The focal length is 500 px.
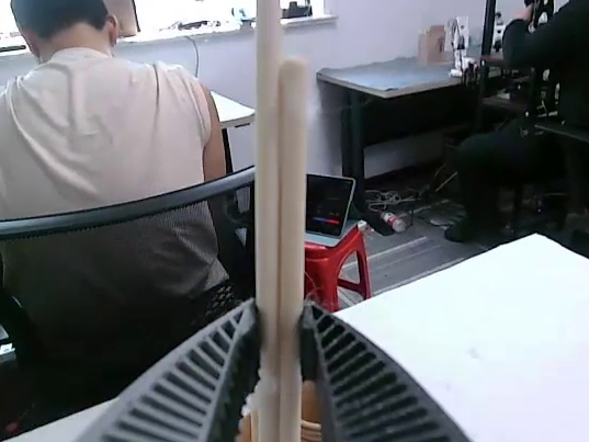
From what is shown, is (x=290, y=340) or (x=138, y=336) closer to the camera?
(x=290, y=340)

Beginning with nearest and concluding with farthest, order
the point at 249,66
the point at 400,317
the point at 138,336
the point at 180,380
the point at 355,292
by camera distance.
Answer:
1. the point at 180,380
2. the point at 400,317
3. the point at 138,336
4. the point at 355,292
5. the point at 249,66

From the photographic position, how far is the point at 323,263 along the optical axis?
4.637 ft

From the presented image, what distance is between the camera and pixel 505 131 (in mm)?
2029

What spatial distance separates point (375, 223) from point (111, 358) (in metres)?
1.63

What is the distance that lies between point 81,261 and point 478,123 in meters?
2.01

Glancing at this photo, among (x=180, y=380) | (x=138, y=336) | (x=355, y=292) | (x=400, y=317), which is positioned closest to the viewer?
(x=180, y=380)

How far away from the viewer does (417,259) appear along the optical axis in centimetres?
210.4

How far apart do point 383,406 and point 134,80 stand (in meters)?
0.94

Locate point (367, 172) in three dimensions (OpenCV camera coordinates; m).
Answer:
(0.400, -0.263, 2.720)

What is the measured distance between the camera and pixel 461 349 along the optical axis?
0.61 metres

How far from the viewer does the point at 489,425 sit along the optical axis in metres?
0.53

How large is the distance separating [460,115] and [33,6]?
2.29 meters

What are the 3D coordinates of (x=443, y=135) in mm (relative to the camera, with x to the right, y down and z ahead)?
(812, -467, 2735)

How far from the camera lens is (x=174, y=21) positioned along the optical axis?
2.30m

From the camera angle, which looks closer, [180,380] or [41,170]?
[180,380]

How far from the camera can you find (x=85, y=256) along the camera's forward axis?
2.706ft

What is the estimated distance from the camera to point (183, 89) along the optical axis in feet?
3.19

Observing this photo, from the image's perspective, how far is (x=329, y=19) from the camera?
2.52 meters

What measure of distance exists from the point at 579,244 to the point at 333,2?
62.88 inches

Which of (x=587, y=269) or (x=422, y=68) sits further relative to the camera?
(x=422, y=68)

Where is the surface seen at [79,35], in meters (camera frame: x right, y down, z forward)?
(-0.427, -0.368, 0.981)

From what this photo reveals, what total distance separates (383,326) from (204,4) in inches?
82.77
